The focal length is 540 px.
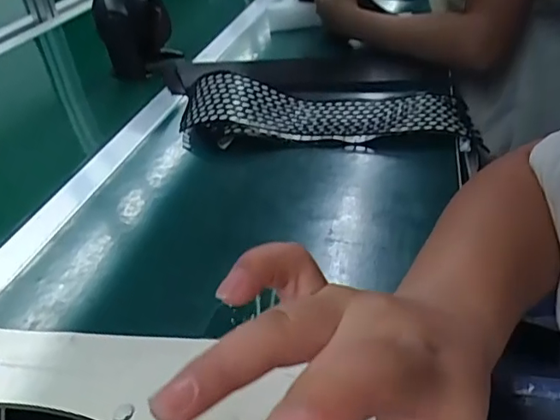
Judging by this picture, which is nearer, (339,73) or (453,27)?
(453,27)

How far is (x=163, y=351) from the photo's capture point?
13.96 inches

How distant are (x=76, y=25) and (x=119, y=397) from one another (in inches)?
43.08

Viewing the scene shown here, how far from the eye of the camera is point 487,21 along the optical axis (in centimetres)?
67.8

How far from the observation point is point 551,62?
2.622 feet

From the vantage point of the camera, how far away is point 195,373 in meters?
0.151

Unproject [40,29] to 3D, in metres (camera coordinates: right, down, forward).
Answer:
(-0.546, -0.413, 1.271)

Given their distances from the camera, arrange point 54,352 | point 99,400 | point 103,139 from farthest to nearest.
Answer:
point 103,139 → point 54,352 → point 99,400

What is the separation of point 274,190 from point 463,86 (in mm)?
393

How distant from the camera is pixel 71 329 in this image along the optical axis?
385 mm

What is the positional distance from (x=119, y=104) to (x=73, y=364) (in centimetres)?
105.7

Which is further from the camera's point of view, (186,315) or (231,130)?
(231,130)

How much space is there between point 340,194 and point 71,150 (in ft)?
3.776

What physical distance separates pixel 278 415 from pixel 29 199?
5.377 feet

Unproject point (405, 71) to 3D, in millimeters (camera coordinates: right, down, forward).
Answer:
(162, -178, 695)

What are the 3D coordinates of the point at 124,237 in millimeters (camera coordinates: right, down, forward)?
(-132, 23, 469)

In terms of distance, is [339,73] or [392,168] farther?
[339,73]

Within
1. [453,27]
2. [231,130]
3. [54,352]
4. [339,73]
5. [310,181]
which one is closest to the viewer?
[54,352]

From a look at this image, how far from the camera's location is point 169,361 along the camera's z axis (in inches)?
13.56

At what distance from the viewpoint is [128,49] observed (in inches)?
32.10

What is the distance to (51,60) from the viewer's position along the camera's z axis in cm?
131.9

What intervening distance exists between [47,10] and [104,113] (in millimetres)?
253

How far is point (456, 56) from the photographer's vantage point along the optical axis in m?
0.702
